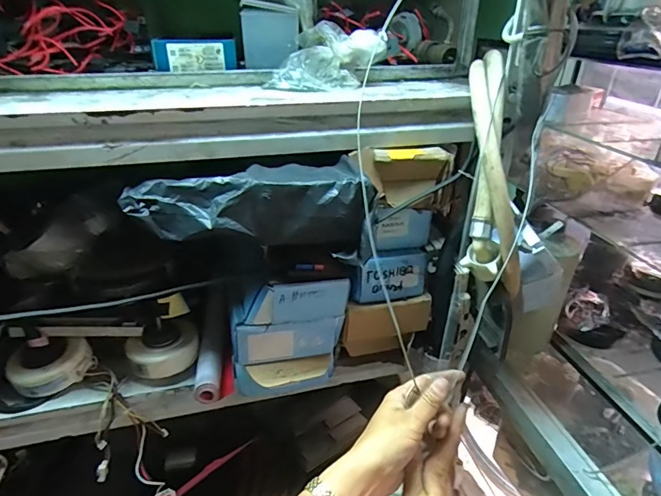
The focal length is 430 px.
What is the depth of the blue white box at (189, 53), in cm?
52.9
